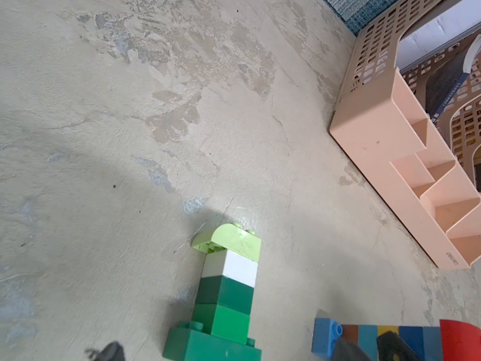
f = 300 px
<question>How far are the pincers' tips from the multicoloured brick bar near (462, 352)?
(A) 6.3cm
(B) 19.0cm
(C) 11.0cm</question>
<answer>B</answer>
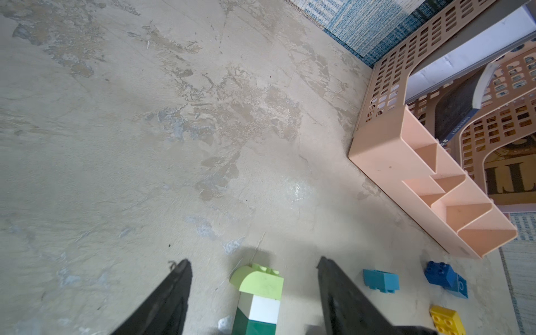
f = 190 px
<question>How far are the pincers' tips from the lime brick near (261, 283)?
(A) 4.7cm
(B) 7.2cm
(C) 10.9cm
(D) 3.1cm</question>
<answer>C</answer>
